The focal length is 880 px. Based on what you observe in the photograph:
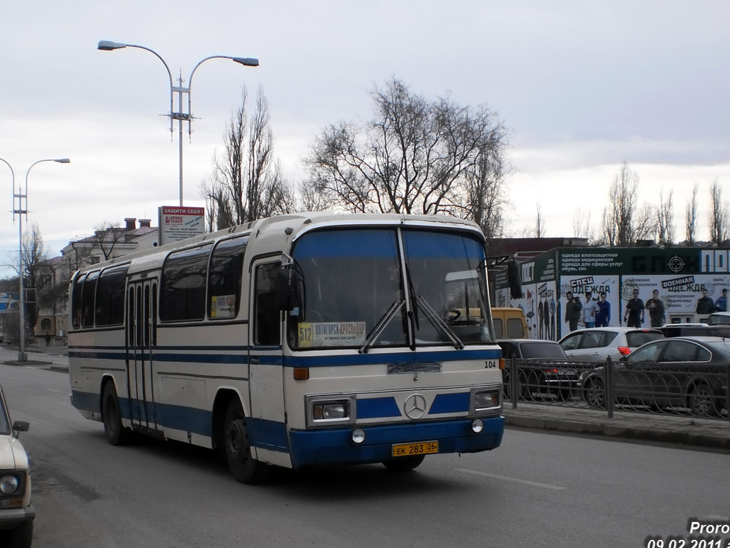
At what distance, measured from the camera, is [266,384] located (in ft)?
30.0

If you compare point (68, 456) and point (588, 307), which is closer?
point (68, 456)

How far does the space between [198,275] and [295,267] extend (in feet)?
10.2

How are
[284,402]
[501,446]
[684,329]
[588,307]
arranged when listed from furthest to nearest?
[588,307]
[684,329]
[501,446]
[284,402]

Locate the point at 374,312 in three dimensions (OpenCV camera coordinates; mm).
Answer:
(98, 388, 8876)

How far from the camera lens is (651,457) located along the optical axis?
11698 mm

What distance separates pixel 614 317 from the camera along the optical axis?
41.1 metres

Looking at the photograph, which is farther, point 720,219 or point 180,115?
point 720,219

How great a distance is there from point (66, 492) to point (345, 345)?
396 cm

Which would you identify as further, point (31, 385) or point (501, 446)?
point (31, 385)

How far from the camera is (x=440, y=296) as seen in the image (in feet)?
30.4

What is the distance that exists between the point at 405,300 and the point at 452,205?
4624 cm

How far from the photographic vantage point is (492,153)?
178 feet

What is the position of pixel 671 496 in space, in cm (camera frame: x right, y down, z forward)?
(305, 222, 874)

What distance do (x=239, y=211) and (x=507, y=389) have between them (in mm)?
29120

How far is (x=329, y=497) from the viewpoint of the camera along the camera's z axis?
9.13 metres

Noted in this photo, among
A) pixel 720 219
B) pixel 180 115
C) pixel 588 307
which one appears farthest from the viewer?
pixel 720 219

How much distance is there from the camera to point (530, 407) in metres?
17.3

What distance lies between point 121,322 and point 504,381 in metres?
8.03

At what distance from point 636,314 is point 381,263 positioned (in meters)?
34.2

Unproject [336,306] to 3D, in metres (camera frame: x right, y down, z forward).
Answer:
(-0.28, 0.32, 8.74)

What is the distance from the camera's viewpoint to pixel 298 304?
28.1 feet

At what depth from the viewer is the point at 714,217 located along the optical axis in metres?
73.8
